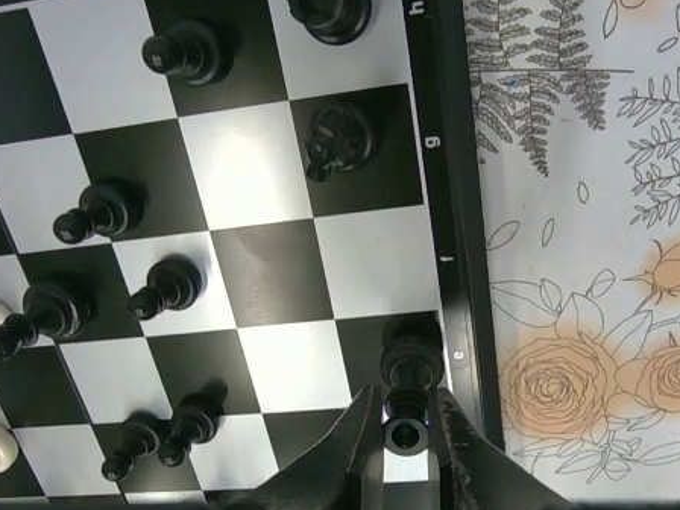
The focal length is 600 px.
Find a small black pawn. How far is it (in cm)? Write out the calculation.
Pixel: (176, 283)
Edges: (147, 273), (182, 308)
Apparent size = sqrt((182 - 147)**2 + (308 - 273)**2) = 49 px
Physical size ~ 1.4 cm
Distance from the camera = focal length * physical size / apparent size = 600 * 1.4 / 49 = 17.1 cm
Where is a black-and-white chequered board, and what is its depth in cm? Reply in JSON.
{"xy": [41, 105], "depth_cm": 16.1}
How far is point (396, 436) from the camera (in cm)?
14.9
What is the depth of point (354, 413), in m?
0.12
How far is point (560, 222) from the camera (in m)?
0.18
